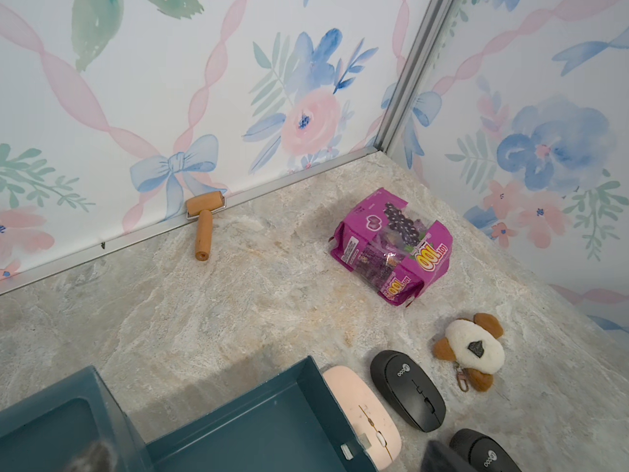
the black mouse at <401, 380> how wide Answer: Close to 5.6 centimeters.
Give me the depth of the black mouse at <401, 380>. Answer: 38.8 centimeters or so.
